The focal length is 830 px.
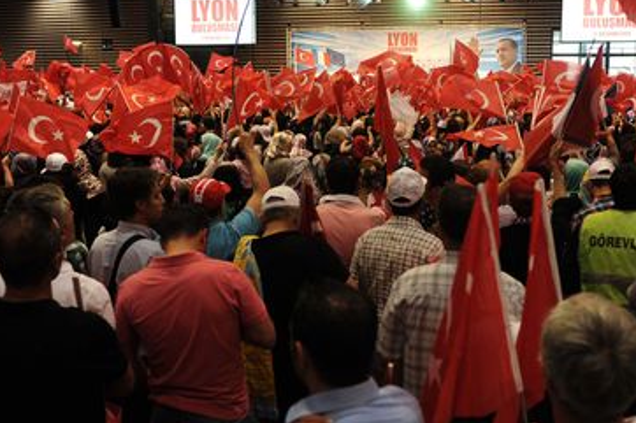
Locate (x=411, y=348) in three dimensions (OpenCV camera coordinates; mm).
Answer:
(338, 493, 2976)

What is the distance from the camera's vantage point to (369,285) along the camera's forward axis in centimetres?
372

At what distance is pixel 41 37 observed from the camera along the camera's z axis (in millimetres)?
30037

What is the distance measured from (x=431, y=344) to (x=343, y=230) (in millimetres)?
1513

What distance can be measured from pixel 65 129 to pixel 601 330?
5564mm

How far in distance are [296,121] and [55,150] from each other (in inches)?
302

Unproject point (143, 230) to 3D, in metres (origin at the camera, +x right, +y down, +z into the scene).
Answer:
(-0.77, 0.09, 3.75)

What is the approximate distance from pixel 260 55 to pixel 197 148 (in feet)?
63.1

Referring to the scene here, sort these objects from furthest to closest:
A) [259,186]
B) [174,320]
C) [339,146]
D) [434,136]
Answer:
[434,136] > [339,146] > [259,186] > [174,320]

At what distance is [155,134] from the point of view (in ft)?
20.9

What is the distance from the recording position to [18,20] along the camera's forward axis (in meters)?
30.1

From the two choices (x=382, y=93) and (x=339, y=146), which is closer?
(x=382, y=93)

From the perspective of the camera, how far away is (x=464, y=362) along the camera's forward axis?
214 cm

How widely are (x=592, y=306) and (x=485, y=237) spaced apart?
53 cm

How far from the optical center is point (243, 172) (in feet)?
18.0

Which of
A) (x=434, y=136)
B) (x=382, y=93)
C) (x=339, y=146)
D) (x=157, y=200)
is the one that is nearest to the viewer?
(x=157, y=200)

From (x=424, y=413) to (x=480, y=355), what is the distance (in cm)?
34

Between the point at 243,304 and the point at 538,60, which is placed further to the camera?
the point at 538,60

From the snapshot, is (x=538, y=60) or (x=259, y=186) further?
(x=538, y=60)

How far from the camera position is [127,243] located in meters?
3.66

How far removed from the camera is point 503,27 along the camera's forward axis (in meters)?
25.7

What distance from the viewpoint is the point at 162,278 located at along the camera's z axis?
2.99 metres

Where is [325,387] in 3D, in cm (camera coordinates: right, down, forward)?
(2, 40, 189)
